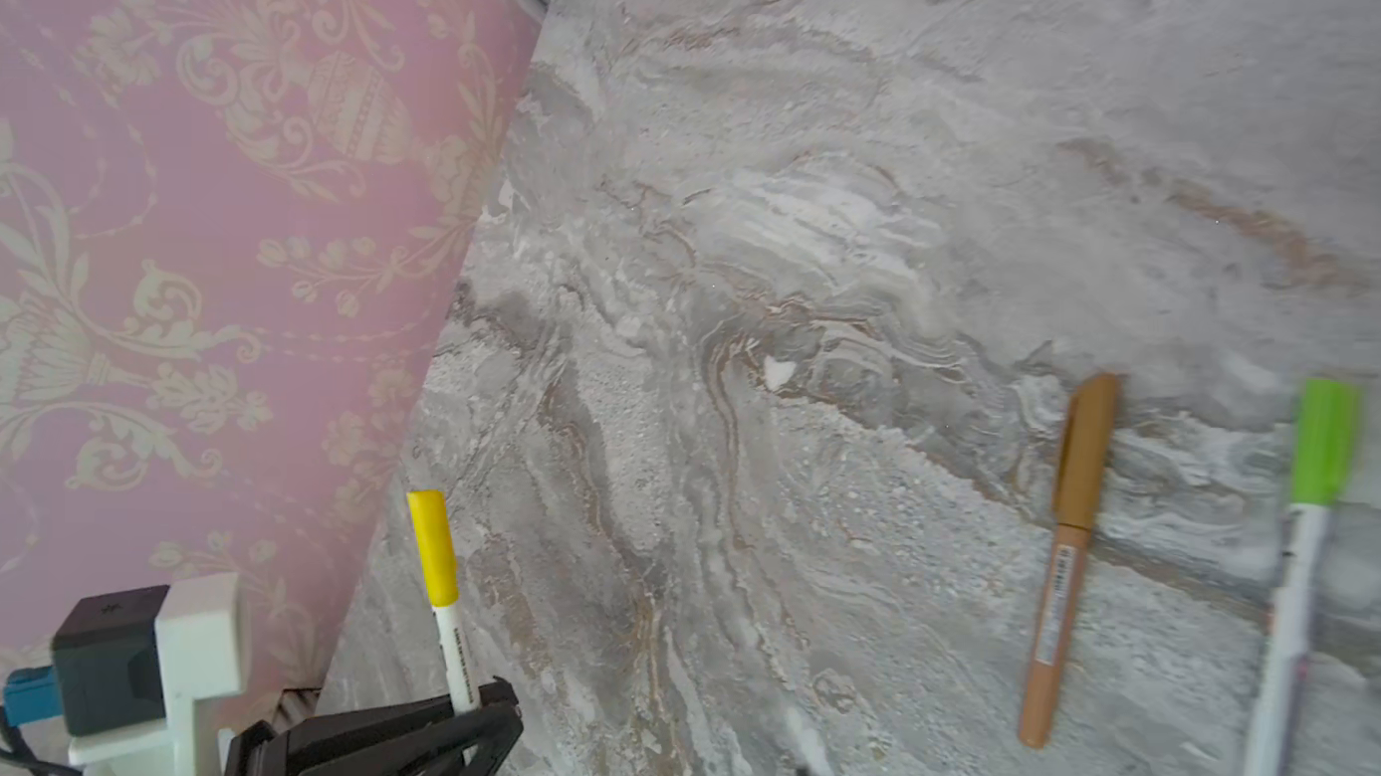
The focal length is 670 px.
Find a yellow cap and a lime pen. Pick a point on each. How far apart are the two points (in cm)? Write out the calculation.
Yellow cap: at (421, 515), depth ≈ 24.0 cm
Lime pen: at (1330, 399), depth ≈ 22.0 cm
Difference across the image ≈ 30.7 cm
Depth difference = 24.0 - 22.0 = 2.0 cm
Straight-line distance = √(difference across the image² + depth difference²) = √(30.7² + 2.0²) = 30.8 cm
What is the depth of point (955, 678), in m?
0.281
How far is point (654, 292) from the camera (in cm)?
45.8
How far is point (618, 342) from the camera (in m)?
0.469
